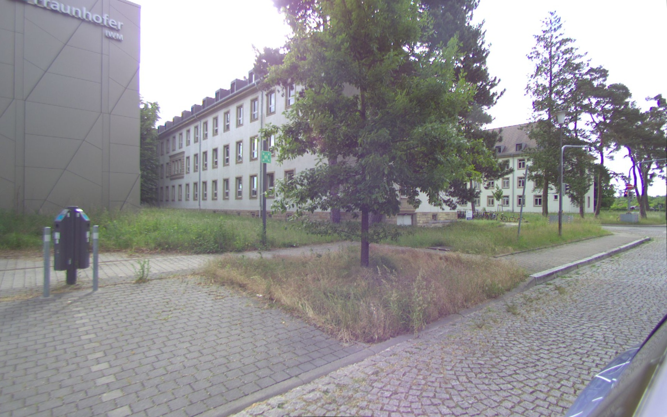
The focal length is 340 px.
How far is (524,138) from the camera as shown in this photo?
229 ft

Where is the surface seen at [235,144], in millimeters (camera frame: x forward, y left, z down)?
(34580, 9406, -5840)

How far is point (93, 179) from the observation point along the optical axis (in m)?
14.5

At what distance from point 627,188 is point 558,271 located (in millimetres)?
43507

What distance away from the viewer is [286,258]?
344 inches

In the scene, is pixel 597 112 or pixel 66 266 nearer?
pixel 66 266

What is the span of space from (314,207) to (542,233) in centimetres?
1091

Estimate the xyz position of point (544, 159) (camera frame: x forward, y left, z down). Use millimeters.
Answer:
(40194, -25124, -5070)

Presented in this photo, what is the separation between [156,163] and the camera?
48664mm

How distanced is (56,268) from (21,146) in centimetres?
1023

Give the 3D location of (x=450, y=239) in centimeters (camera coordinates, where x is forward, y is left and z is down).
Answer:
(1193, -421, 116)

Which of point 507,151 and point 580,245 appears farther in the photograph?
point 507,151

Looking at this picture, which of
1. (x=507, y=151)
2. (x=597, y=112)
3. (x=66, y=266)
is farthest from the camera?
(x=507, y=151)

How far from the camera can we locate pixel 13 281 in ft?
20.5

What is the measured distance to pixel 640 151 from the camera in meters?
37.6

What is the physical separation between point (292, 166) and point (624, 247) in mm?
20319

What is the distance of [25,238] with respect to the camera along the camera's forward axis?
31.3 ft

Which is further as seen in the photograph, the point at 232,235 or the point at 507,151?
the point at 507,151

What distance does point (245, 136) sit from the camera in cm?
3290

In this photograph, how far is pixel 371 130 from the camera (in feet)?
21.1

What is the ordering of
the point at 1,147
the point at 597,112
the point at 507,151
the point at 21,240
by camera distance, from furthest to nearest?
1. the point at 507,151
2. the point at 597,112
3. the point at 1,147
4. the point at 21,240

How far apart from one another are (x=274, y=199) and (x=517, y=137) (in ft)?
251

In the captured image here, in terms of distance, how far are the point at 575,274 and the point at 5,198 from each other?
18.4 metres
